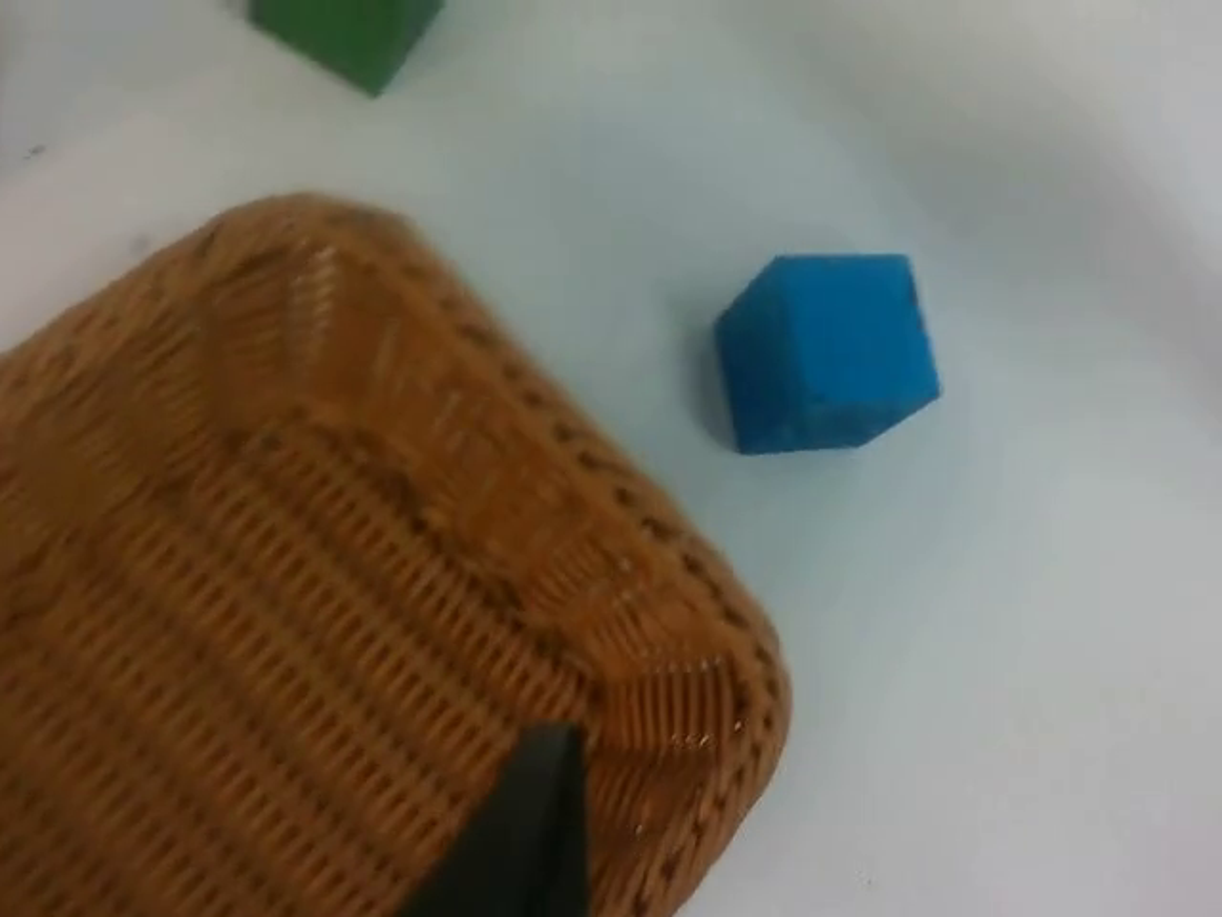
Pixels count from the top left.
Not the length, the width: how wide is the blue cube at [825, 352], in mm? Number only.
67
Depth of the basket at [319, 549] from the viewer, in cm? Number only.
32.6
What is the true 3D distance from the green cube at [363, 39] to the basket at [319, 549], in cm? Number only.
16.5
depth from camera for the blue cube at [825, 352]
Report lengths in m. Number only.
0.353
